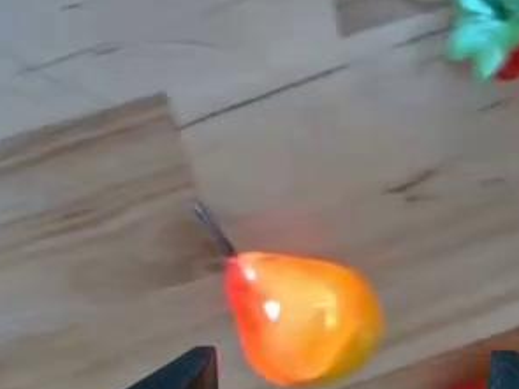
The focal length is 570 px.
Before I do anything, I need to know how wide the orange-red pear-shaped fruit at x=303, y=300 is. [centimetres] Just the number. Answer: 3
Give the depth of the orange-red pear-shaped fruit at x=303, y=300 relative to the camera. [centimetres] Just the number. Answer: 12
